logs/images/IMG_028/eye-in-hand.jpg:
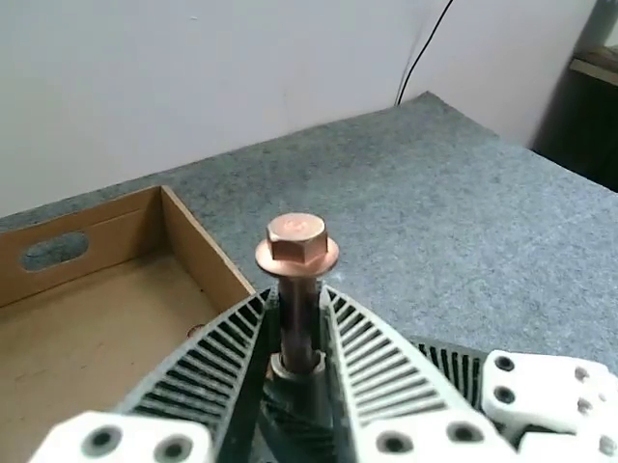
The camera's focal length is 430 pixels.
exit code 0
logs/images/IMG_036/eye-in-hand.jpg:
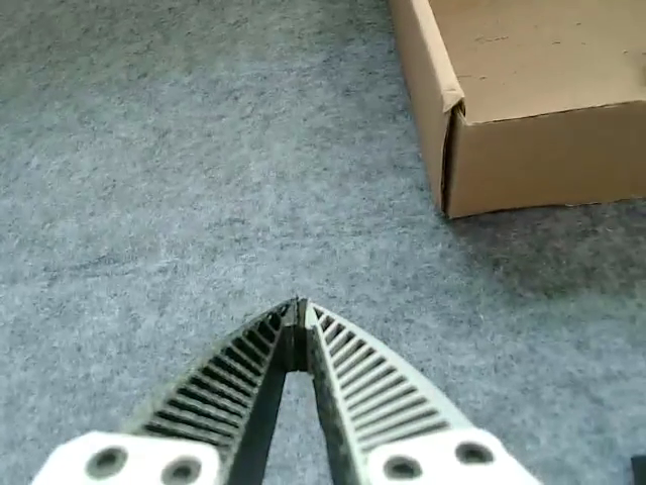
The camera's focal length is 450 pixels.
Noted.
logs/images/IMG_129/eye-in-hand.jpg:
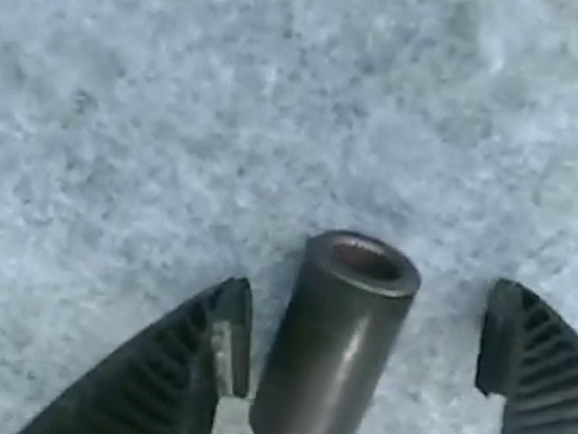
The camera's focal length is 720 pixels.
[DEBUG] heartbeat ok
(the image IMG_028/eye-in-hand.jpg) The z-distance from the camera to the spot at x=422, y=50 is 0.677 meters.
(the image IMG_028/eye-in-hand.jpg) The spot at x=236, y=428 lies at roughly 0.085 meters from the camera.
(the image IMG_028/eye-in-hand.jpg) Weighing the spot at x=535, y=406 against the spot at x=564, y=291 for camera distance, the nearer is the spot at x=535, y=406.
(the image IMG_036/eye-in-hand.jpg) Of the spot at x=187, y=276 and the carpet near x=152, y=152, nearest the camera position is the spot at x=187, y=276.
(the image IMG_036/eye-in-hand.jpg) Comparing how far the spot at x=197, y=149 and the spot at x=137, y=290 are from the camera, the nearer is the spot at x=137, y=290.
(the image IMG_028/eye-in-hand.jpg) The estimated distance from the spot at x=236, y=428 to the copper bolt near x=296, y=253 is 0.043 meters.
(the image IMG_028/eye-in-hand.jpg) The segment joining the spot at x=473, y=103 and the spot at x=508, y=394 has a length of 0.867 meters.
